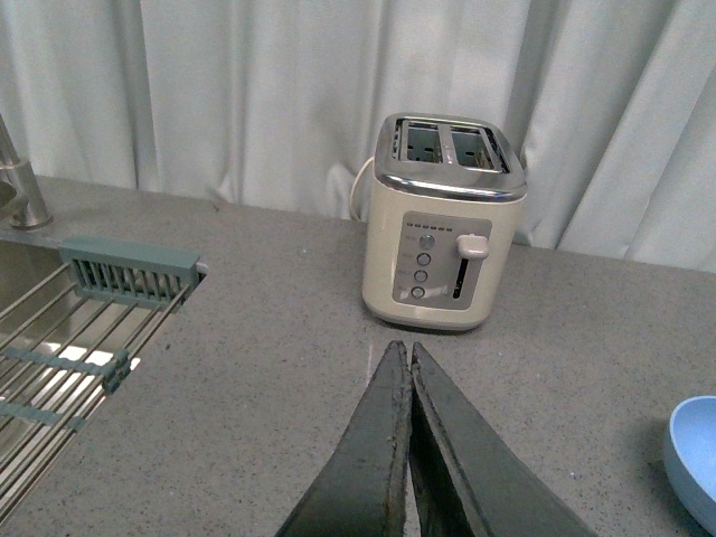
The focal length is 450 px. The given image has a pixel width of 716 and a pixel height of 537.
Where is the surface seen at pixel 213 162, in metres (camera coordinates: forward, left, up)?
(0.731, 0.237, 0.185)

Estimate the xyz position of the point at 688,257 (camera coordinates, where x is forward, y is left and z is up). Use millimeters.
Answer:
(657, -492, 26)

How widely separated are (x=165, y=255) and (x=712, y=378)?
67.7 cm

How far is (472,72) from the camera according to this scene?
1.901ft

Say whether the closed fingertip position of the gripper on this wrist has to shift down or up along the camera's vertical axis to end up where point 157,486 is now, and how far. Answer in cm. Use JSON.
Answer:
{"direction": "down", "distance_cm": 14.6}

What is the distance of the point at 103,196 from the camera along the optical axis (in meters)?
0.758

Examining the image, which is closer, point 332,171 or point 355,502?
point 355,502

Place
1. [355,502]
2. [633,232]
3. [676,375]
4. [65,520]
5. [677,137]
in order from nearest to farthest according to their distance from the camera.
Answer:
[355,502] < [65,520] < [676,375] < [677,137] < [633,232]

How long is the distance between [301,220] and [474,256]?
1.252 ft

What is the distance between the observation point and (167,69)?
0.639m

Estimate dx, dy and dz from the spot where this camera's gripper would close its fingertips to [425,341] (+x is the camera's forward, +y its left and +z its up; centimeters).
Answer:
(40.0, -6.6, -5.6)

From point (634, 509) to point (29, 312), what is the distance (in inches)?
28.40

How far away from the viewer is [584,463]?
1.263 feet

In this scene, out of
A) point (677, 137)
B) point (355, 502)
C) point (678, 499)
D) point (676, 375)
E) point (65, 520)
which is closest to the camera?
point (355, 502)

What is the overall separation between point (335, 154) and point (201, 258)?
259 mm

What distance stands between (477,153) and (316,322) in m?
0.265

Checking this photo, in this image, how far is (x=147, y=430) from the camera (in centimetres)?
38.6

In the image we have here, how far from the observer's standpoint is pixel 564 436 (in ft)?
1.334

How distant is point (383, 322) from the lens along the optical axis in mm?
524

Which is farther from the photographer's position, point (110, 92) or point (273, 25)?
point (110, 92)

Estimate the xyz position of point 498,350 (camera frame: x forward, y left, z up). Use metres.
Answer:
(0.497, -0.157, -0.084)

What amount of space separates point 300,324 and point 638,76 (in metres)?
0.508

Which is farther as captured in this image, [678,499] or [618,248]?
[618,248]

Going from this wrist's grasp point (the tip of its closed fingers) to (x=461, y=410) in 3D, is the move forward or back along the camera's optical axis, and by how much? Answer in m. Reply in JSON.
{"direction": "back", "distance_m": 0.025}

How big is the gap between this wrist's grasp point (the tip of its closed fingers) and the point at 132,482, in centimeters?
33.9

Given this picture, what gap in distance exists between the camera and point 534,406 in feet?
1.424

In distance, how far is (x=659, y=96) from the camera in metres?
0.532
